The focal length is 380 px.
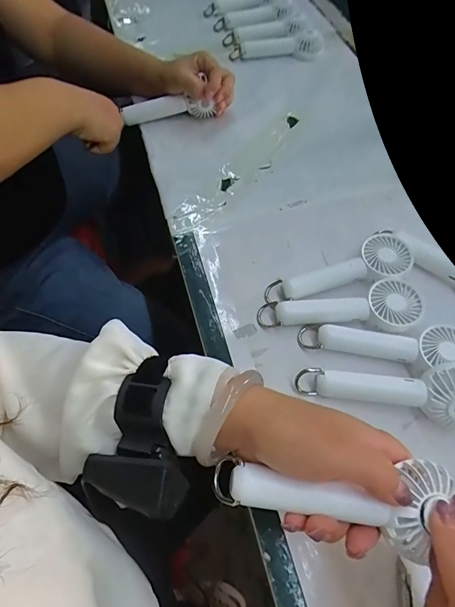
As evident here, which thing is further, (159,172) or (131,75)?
(131,75)

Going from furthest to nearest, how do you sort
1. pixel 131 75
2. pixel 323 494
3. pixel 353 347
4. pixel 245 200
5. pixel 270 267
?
pixel 131 75
pixel 245 200
pixel 270 267
pixel 353 347
pixel 323 494

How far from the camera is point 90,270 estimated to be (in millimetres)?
649

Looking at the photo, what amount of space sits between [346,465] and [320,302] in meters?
0.206

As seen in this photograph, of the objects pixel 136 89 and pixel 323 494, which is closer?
pixel 323 494

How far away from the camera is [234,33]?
68.4 cm

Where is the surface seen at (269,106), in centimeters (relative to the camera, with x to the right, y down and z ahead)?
(6.5, -30.5, 58.9)

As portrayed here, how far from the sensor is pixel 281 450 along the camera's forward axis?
8.91 inches

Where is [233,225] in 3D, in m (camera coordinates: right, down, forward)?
(0.007, -0.098, 0.474)

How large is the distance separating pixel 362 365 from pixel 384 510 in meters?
0.172

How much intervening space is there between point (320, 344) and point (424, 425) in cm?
12.1

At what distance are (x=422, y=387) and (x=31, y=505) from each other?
314 mm

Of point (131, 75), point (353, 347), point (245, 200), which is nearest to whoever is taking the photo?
point (353, 347)

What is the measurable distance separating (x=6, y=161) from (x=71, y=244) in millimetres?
353

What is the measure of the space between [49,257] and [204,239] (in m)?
0.322

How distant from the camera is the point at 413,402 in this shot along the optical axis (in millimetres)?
344

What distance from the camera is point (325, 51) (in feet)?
2.165

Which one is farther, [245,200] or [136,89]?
[136,89]

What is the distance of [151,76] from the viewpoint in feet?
2.011

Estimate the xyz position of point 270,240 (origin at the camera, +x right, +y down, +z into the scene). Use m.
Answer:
(0.053, -0.077, 0.464)

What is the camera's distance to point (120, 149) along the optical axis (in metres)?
0.694

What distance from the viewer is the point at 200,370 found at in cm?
26.1

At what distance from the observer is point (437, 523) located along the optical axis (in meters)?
0.209
